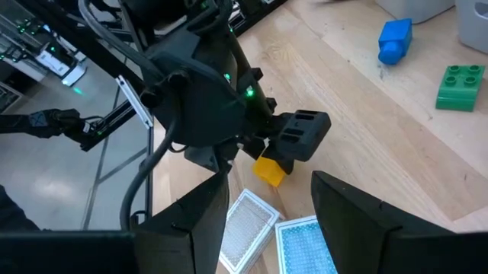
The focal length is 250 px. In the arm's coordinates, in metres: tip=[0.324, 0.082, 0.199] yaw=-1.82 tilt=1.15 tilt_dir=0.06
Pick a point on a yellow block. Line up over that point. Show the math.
Yellow block: at (267, 168)
Spot straight below the gripper: (371, 267)
Error right in the image ≈ -0.086 m
Error up in the image ≈ 0.124 m
Image right, in the arm's axes = (cos(yaw), sin(yaw)) = (cos(-1.82), sin(-1.82)) = (-0.247, -0.969)
Image up, in the arm's axes = (-sin(yaw), cos(yaw)) = (0.969, -0.247)
Move = error right × image right + error up × image up = -0.086 × (-0.247, -0.969) + 0.124 × (0.969, -0.247) = (0.141, 0.053) m
Goal = tip + move = (0.324, 0.082) + (0.141, 0.053) = (0.465, 0.135) m
Distance to move = √(0.141² + 0.053²) = 0.151 m
Lined up to begin with (within 0.02 m)? 0.151 ≥ 0.02, so no
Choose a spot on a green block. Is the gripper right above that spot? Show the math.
Green block: at (463, 76)
Spot straight below the gripper: (371, 267)
Error right in the image ≈ 0.150 m
Error up in the image ≈ 0.165 m
Image right, in the arm's axes = (cos(yaw), sin(yaw)) = (cos(-1.82), sin(-1.82)) = (-0.247, -0.969)
Image up, in the arm's axes = (-sin(yaw), cos(yaw)) = (0.969, -0.247)
Move = error right × image right + error up × image up = 0.150 × (-0.247, -0.969) + 0.165 × (0.969, -0.247) = (0.123, -0.186) m
Goal = tip + move = (0.324, 0.082) + (0.123, -0.186) = (0.447, -0.104) m
Distance to move = √(0.123² + (-0.186)²) = 0.223 m
Lined up (within 0.02 m)? 0.223 ≥ 0.02, so no
